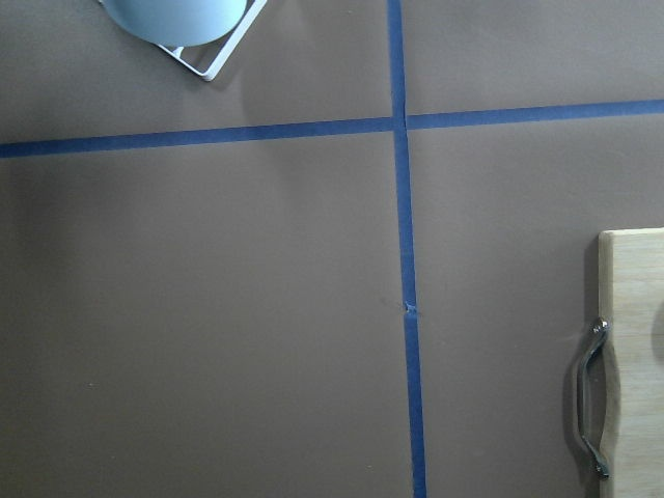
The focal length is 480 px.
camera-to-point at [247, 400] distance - 36 centimetres
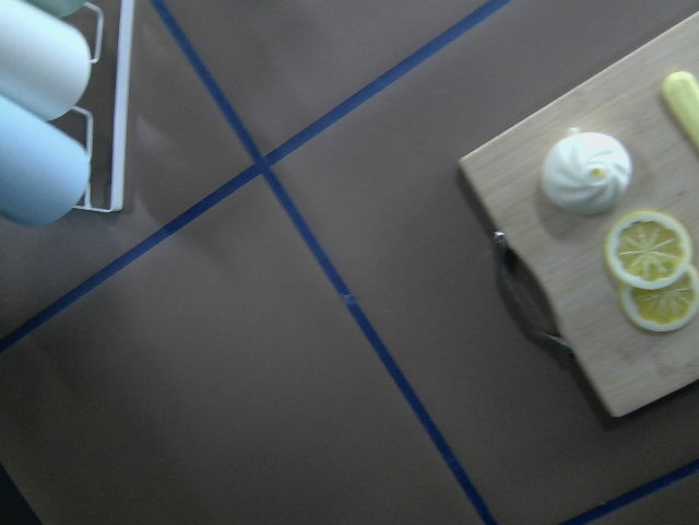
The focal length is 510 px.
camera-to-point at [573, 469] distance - 42 centimetres
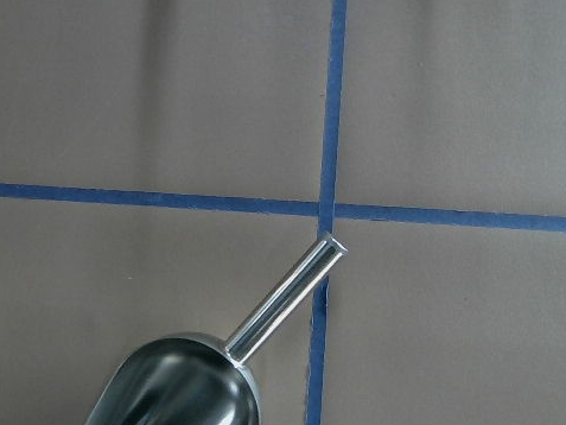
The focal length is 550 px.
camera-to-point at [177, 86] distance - 39 centimetres
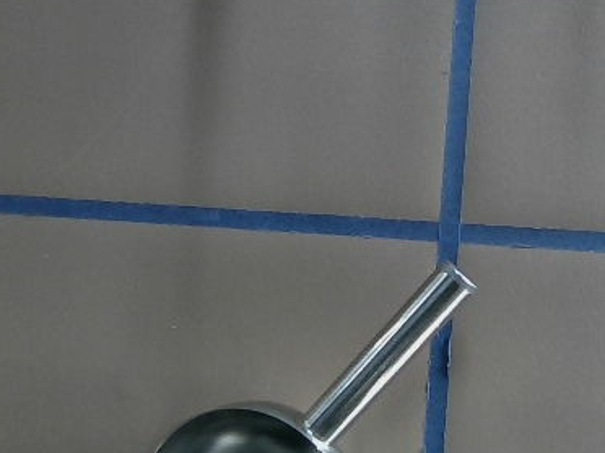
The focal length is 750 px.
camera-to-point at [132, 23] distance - 40 centimetres
